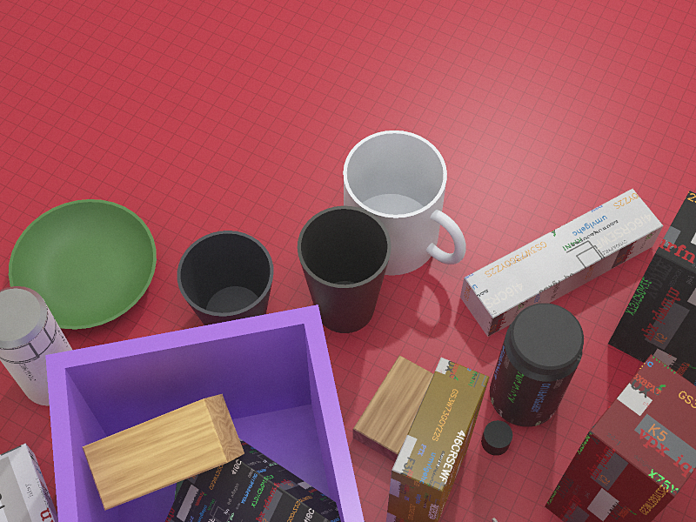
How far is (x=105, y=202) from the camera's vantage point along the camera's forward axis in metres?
1.000

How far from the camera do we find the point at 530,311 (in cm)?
83.1

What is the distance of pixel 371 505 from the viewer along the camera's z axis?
35.10 inches

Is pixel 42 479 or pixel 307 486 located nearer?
pixel 307 486

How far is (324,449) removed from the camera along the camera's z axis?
0.821m

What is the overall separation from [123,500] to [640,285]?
431 mm

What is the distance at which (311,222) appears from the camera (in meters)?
0.889

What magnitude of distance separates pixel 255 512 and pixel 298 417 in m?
0.152

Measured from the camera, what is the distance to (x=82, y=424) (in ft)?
2.608

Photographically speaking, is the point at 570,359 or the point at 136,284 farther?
the point at 136,284

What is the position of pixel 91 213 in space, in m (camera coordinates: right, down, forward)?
(-0.240, -0.045, 1.006)

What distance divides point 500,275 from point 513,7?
0.348 meters

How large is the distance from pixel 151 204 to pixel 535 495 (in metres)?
0.447

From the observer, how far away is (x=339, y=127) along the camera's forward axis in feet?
3.516

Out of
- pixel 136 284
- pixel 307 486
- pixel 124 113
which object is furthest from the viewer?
pixel 124 113

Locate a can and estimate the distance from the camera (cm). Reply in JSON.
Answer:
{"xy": [29, 340], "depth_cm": 82.1}

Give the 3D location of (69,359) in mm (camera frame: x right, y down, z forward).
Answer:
(-201, 71, 771)

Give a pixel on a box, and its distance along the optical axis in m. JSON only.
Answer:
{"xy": [633, 452], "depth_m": 0.716}

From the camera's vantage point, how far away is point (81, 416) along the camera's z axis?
0.798 m
